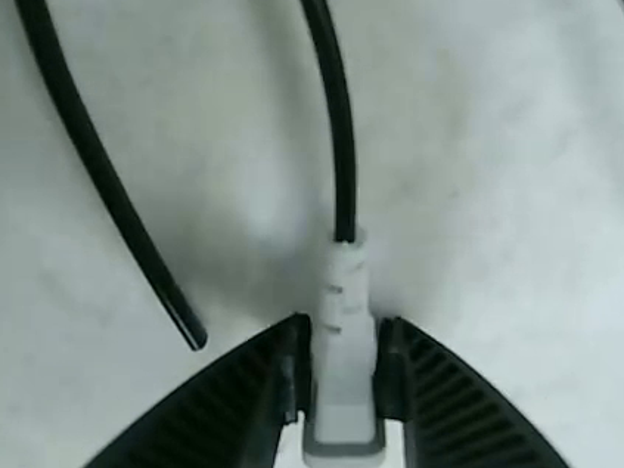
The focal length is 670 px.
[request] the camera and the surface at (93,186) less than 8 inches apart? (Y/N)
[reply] Y
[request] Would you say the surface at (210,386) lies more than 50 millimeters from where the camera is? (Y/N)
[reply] Y
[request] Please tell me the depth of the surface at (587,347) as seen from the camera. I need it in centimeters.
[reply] 12.1 centimeters
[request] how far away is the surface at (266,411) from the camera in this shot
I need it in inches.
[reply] 4.2 inches
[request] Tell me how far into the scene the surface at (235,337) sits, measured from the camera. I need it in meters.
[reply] 0.128 meters
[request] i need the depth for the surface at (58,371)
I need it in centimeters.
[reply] 13.7 centimeters
